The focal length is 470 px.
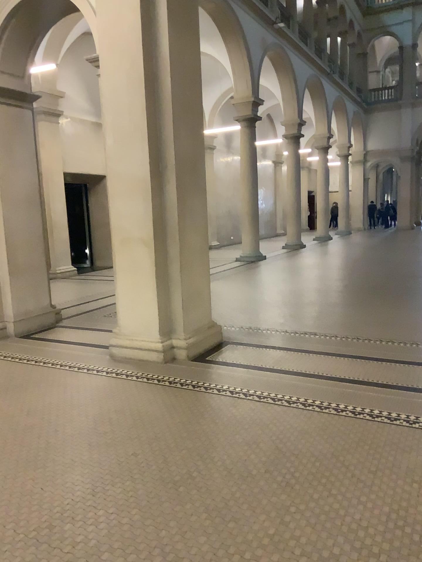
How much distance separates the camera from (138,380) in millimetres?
4305

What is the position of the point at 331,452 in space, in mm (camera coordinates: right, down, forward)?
(756, 1102, 2895)

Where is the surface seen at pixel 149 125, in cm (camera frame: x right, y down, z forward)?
(-62, -152, 475)

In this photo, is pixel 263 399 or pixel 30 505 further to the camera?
pixel 263 399

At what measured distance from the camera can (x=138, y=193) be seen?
4.78 meters

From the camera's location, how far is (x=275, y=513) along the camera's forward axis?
92.7 inches

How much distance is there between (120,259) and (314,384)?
236cm

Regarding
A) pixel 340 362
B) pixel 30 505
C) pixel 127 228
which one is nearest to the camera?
pixel 30 505

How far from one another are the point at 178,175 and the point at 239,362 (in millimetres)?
2024

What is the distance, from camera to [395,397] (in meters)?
3.67

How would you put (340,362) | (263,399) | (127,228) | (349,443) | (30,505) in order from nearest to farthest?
(30,505), (349,443), (263,399), (340,362), (127,228)

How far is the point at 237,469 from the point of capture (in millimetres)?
2742

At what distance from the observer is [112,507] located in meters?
2.45

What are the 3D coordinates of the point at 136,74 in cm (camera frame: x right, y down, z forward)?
(-75, -203, 473)

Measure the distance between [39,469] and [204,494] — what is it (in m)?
1.05

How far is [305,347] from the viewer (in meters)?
4.86

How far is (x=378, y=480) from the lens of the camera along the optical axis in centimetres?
258

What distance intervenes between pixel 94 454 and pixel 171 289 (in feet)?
7.16

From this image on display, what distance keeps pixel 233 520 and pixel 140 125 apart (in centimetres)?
375

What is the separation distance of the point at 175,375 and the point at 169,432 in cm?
112

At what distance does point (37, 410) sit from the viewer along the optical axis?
12.1ft

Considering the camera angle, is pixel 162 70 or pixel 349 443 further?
pixel 162 70

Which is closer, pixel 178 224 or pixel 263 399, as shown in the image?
pixel 263 399
